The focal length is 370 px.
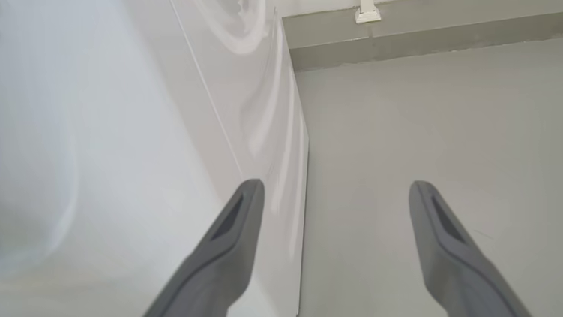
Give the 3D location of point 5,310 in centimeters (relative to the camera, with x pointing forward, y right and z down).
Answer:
(43.4, -29.8, 16.4)

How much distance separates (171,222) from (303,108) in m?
0.608

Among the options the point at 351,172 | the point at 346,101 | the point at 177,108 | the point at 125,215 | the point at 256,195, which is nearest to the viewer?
the point at 256,195

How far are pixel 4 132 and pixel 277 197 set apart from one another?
270 millimetres

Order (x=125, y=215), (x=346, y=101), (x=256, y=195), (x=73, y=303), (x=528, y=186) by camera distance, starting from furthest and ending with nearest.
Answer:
1. (x=346, y=101)
2. (x=528, y=186)
3. (x=73, y=303)
4. (x=125, y=215)
5. (x=256, y=195)

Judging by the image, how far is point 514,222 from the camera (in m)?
0.521

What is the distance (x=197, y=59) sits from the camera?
0.878 feet

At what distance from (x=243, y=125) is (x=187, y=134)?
0.365 feet

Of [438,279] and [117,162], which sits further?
[117,162]

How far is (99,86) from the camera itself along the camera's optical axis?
8.93 inches

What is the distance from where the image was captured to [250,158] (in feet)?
1.197

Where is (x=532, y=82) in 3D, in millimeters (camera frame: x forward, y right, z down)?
(750, 562, -169)

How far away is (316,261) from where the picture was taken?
56.2 cm

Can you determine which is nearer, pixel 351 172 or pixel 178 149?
pixel 178 149

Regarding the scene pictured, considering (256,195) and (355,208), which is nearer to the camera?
(256,195)

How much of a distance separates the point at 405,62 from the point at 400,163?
1.226 ft

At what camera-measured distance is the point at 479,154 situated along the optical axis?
0.641m

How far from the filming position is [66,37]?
207 mm

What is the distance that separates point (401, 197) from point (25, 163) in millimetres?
511

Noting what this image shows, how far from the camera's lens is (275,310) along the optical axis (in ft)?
1.318

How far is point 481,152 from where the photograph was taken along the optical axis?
2.106ft

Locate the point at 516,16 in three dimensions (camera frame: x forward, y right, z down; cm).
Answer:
(83.9, 59.5, -35.7)

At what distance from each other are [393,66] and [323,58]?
0.624 feet
